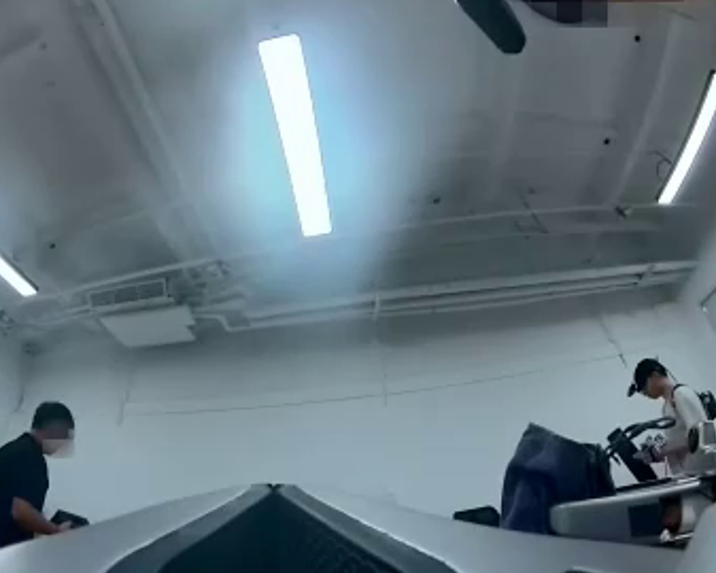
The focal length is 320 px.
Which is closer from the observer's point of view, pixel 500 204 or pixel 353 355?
pixel 353 355

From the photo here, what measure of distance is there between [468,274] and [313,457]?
2.418m

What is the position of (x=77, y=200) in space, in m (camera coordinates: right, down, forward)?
(-2.393, -0.852, 2.114)

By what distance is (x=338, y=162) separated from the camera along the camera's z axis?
2820 mm

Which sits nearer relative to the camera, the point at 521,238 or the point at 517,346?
the point at 517,346

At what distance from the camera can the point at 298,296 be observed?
3328mm

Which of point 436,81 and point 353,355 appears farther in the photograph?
point 353,355

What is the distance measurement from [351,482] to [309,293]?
6.202 feet

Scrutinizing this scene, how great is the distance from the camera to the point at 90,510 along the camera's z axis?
1866 mm

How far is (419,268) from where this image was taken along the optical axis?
11.638 ft

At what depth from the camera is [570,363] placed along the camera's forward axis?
116.55 inches

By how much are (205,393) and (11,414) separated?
2923mm

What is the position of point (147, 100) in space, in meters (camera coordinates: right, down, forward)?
(-1.353, -1.341, 1.755)

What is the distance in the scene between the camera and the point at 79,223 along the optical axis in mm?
2276

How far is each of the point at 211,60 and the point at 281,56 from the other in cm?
91.3

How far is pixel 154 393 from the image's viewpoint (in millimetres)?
2715

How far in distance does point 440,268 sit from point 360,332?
1.141 m

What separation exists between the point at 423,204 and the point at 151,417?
11.552 ft

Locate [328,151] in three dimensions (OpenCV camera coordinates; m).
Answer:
(-0.223, -1.174, 2.715)

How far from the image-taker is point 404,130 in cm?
272.4

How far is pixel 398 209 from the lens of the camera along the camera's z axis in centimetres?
333.5
